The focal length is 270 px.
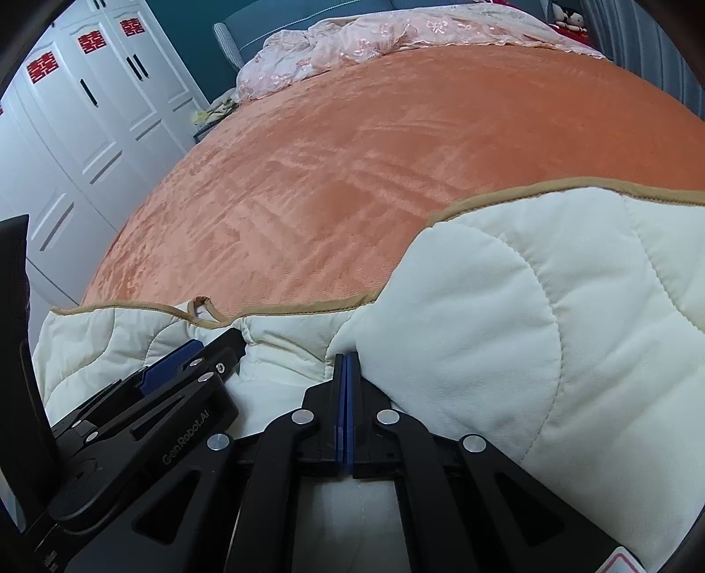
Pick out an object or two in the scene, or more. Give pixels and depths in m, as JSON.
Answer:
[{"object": "quilt", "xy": [506, 318], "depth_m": 0.078}]

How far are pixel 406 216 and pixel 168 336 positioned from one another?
17.5 centimetres

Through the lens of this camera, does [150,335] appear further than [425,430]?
Yes

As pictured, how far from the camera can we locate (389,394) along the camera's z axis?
0.10 m

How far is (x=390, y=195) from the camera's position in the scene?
0.18 meters

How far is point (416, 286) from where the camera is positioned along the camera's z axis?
100 mm

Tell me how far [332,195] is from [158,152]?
65.21 inches

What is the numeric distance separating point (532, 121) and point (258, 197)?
0.29m

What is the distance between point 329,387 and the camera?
0.309 ft

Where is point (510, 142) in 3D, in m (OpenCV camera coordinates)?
(0.132, -0.131, 0.176)

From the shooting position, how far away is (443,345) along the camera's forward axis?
3.44 inches

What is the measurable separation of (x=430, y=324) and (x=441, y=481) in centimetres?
5.4

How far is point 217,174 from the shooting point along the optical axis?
38.2cm

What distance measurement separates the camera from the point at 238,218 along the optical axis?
24.5cm

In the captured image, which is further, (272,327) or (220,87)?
(220,87)

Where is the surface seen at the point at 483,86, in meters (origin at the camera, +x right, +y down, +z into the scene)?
(0.190, -0.309, 0.278)

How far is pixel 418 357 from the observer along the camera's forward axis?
92 millimetres

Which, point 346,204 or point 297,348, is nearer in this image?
point 297,348
